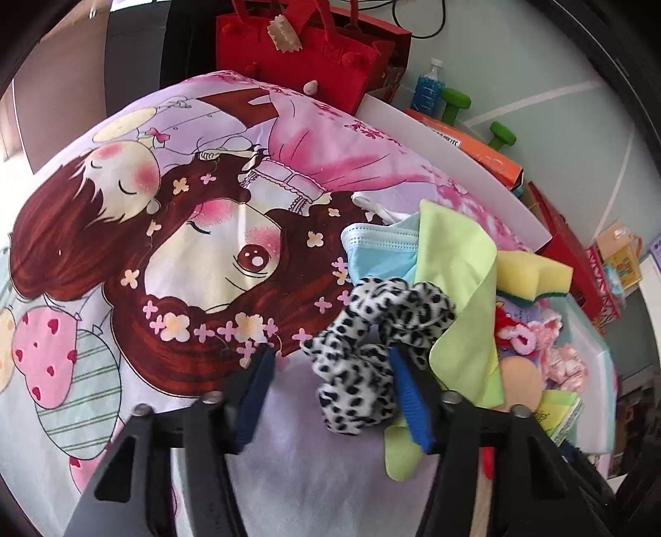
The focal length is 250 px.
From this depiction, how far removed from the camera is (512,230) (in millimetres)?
350

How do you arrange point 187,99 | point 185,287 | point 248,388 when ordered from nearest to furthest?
1. point 248,388
2. point 185,287
3. point 187,99

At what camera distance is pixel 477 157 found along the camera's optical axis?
1.050ft

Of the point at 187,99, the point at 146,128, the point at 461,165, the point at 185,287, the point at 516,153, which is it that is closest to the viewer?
the point at 185,287

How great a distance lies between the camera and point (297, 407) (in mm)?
114

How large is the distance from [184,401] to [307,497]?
0.248 ft

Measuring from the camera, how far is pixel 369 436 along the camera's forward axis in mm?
115

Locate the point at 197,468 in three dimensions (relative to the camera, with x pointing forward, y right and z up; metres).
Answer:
(0.045, -0.033, -0.046)

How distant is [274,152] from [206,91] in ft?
0.464

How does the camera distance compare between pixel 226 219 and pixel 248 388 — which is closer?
pixel 248 388

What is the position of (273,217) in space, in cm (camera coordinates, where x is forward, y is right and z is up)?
(16.5, -3.8, 4.6)

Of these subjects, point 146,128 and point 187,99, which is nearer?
point 146,128

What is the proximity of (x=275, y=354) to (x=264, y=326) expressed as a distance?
0.016m

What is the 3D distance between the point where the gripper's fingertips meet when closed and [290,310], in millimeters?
30

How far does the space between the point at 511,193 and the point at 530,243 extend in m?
0.108

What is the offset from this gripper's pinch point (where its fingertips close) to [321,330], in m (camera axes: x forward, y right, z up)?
(0.008, -0.004, 0.009)

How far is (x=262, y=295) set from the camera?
13.7cm

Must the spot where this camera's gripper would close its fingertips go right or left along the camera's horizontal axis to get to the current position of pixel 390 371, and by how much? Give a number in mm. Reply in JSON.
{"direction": "right", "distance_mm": 28}

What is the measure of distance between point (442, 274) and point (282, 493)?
15.2 centimetres

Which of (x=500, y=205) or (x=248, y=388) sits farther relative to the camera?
(x=500, y=205)

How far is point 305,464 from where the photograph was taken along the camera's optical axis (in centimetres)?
10.0

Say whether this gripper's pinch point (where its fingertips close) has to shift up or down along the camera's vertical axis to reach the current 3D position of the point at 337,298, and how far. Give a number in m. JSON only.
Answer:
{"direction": "up", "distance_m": 0.026}

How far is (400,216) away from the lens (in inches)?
8.07

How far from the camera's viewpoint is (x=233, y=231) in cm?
14.9

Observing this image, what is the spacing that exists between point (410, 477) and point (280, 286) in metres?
0.137

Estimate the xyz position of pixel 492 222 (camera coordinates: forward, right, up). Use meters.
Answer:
(0.304, 0.235, 0.089)

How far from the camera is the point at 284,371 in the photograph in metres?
0.121
